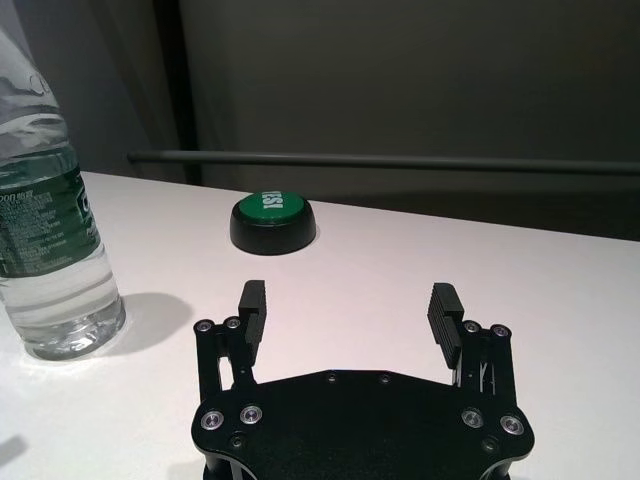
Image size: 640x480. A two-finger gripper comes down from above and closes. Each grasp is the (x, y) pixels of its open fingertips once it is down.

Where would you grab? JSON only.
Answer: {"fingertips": [[227, 230], [320, 230]]}

